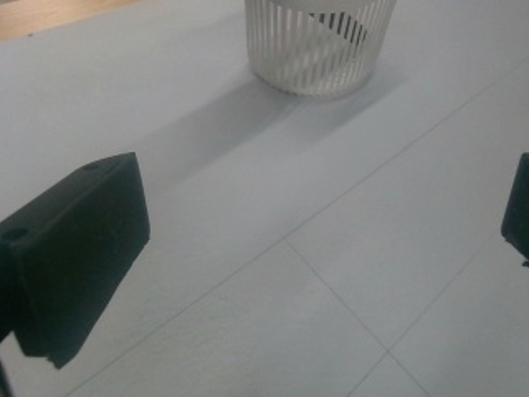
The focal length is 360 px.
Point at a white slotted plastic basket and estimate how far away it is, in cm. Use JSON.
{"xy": [313, 37], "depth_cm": 25.7}
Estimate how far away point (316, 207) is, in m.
0.253
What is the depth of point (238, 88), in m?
0.311
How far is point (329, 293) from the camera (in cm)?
21.9
